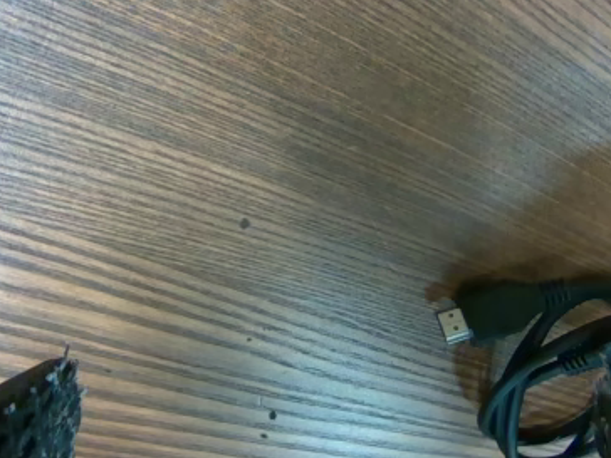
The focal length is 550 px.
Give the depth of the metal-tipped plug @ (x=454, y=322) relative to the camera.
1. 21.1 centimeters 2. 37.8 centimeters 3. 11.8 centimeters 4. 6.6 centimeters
1
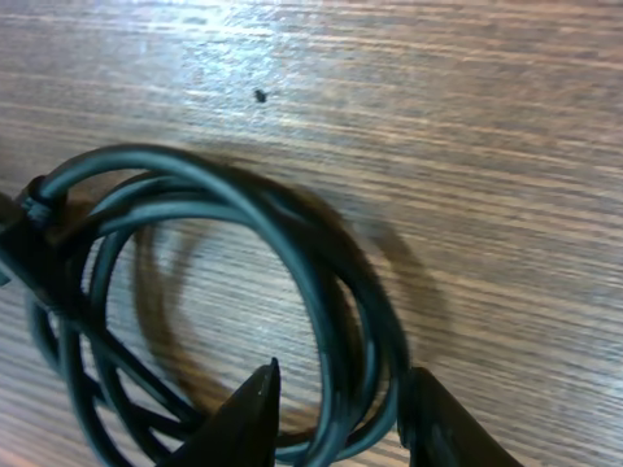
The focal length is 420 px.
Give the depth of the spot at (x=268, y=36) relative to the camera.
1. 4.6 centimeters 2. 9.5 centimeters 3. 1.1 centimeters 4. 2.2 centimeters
2
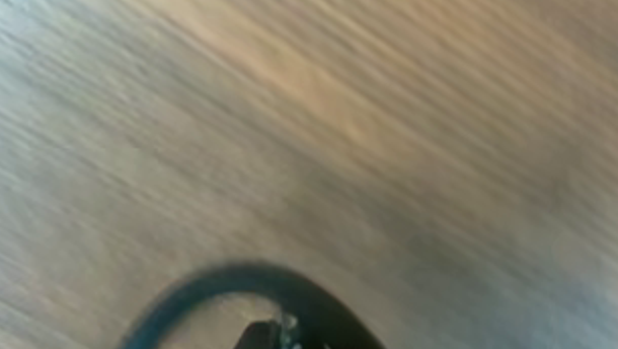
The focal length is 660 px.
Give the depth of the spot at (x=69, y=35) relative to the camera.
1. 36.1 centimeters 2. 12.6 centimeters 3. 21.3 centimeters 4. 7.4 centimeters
2
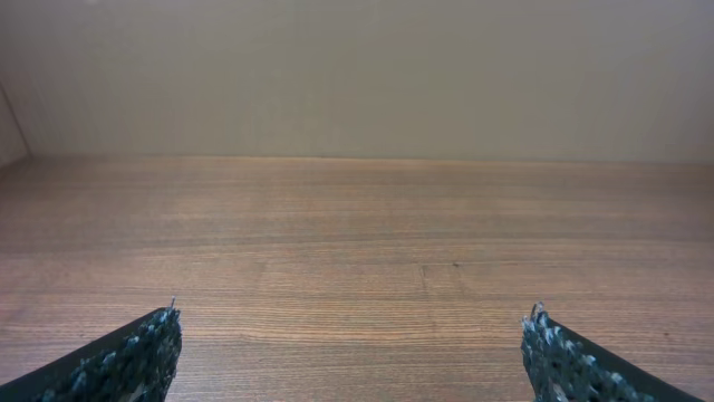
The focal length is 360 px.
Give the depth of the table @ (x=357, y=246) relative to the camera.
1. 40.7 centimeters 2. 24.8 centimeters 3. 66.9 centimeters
1
